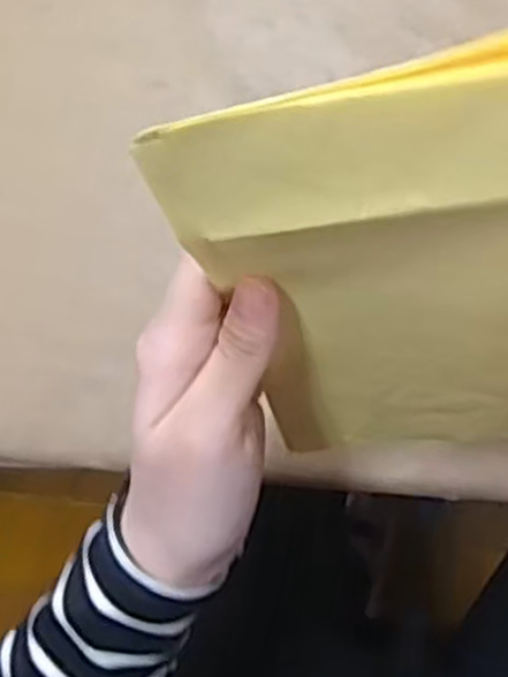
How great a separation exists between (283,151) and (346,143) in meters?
0.016

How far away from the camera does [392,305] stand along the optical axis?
28.5 centimetres

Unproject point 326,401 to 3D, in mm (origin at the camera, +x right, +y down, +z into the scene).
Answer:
(31, 24, 348)

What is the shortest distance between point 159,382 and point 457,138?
0.420ft

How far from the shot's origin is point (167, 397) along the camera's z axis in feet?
0.918

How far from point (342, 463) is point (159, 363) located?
0.166 m

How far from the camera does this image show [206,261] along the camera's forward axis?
270 millimetres

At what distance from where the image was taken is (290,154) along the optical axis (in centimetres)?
21.0

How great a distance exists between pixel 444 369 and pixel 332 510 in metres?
0.579

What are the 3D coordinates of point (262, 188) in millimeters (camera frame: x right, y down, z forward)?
(2, -40, 219)

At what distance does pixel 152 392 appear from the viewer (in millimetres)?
281

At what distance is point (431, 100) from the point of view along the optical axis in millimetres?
197

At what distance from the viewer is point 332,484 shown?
0.419 m

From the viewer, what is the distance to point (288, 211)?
0.743 feet

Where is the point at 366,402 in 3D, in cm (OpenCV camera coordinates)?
(4.7, 2.5, 34.8)

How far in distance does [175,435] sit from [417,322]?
3.58 inches

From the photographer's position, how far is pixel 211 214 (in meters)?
0.227
